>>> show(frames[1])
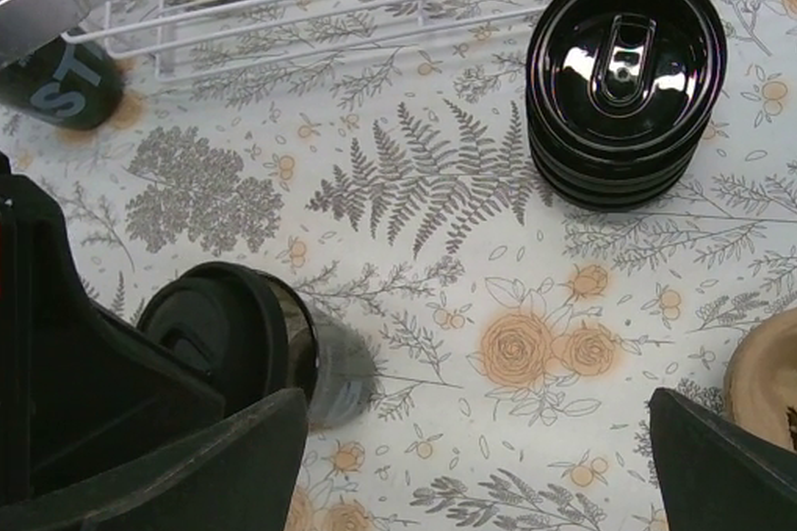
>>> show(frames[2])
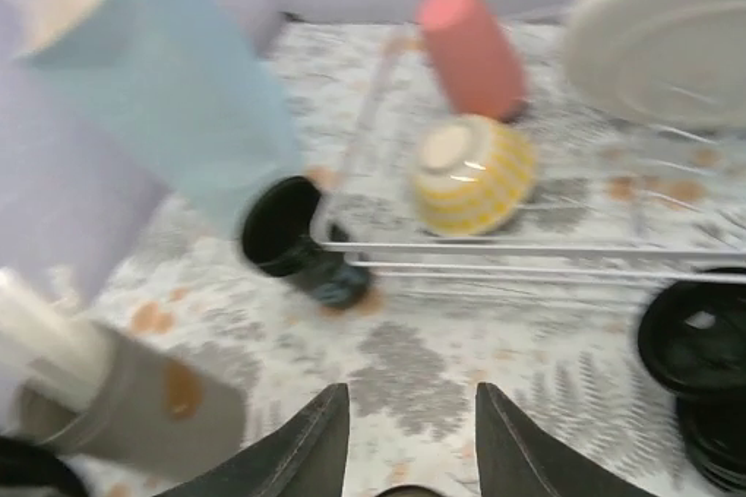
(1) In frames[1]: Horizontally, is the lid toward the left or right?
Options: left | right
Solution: right
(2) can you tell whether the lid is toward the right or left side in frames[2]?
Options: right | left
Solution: right
